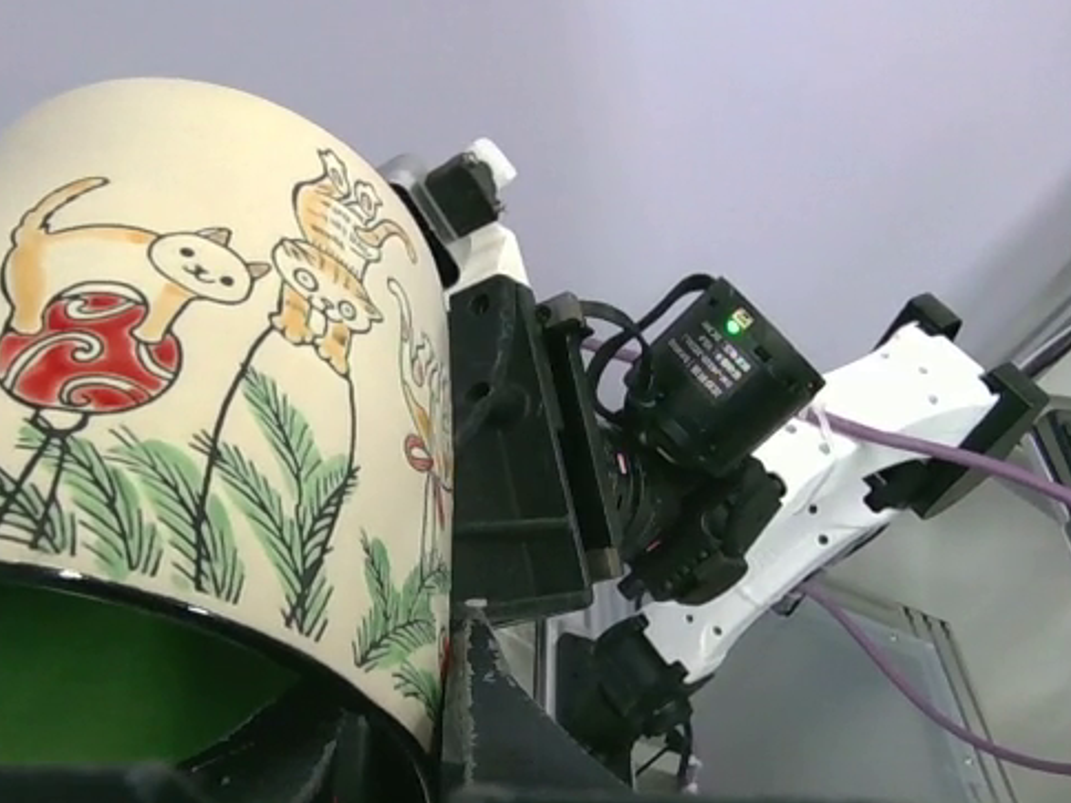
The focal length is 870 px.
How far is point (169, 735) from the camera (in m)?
0.148
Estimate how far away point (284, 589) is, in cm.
9.3
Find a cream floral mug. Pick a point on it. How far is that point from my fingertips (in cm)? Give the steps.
Where the fingertips would meet: at (424, 622), depth ≈ 14.9 cm
Cream floral mug: at (140, 386), depth ≈ 9.4 cm
Forward = object depth - fingertip depth = 9.4 - 14.9 = -5.5 cm
Right of the fingertips ≈ -2.9 cm
Down from the fingertips ≈ -3.2 cm
Distance = √(forward² + right² + down²) = √((-5.5)² + (-2.9)² + (-3.2)²) = 7.0 cm
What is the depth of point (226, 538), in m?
0.090
